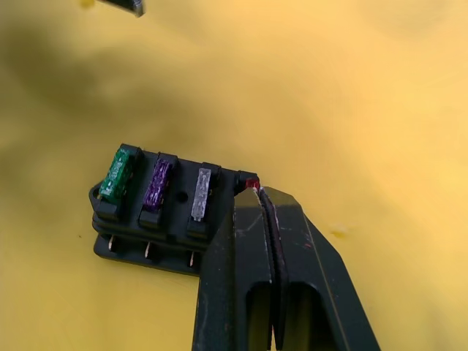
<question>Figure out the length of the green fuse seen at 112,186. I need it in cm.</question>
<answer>2.2 cm</answer>
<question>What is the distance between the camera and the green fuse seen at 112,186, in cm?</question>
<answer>11.5 cm</answer>
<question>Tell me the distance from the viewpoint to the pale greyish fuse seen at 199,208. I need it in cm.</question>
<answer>11.7 cm</answer>
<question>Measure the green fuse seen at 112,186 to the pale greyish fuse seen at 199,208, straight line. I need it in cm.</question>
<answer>3.5 cm</answer>
